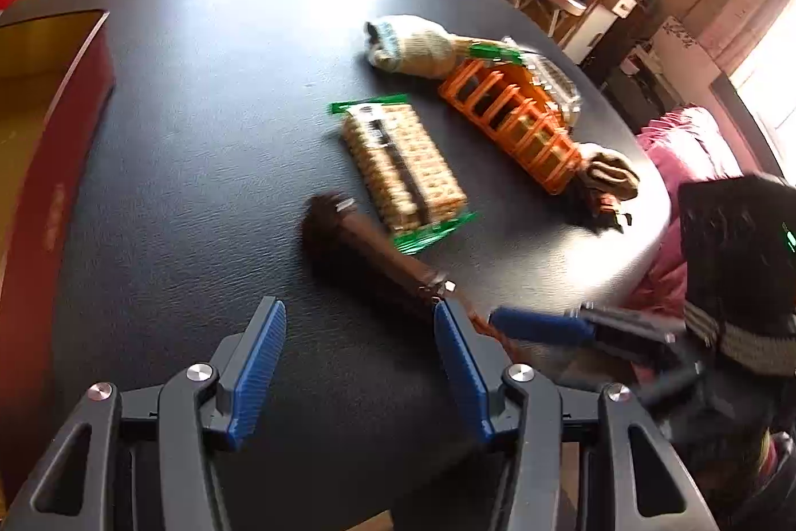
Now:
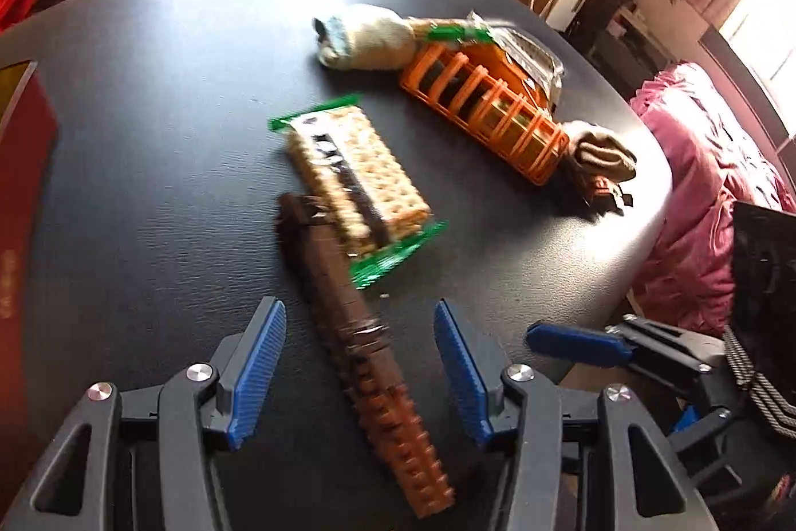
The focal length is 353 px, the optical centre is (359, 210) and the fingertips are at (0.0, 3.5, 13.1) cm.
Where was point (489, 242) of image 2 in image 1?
[510, 239]
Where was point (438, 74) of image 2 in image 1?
[475, 87]
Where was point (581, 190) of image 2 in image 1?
[589, 204]
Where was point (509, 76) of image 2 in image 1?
[535, 96]
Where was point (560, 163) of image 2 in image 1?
[573, 178]
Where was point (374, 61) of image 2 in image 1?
[419, 67]
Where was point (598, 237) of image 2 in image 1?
[600, 249]
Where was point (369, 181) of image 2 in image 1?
[416, 168]
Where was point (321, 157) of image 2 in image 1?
[376, 141]
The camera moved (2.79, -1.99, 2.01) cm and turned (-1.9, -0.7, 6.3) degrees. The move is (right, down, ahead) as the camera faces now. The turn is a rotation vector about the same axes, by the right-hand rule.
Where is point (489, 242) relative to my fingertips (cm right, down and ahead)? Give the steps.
Same point in image 1: (510, 239)
Lens distortion: small
With the camera's turn undone = (510, 239) rotated by (1.9, 0.7, -6.3) degrees = (517, 210)
Disparity in y = 210 - 242 = -32 px
Pixels from centre = 210 - 210 = 0 px
Depth = (focal length * move down - pixels from centre * move ahead) / disparity = (353 * (-1.99) - 0 * 2.01) / (-32) = (-702.47 - 0) / (-32) = -702.47 / (-32) = 22.0 cm
Right of the camera ≈ 8.5 cm
Down from the camera ≈ 2.1 cm
Offset = (right, down, depth) - fingertips = (8.5, 2.1, 22.0) - (0.0, 3.5, 13.1) = (8.5, -1.4, 8.9) cm
If I closed now, would that point be between the fingertips? no
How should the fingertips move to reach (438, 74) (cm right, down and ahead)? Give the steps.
Same point in image 1: (475, 87)
Lens distortion: too large to triangulate
Estimated depth ≈ 25.4 cm
Right of the camera ≈ 6.1 cm
Down from the camera ≈ -10.5 cm
Offset = (right, down, depth) - fingertips = (6.1, -10.5, 25.4) - (0.0, 3.5, 13.1) = (6.1, -14.0, 12.3) cm
If I closed now, would that point be between the fingertips? no
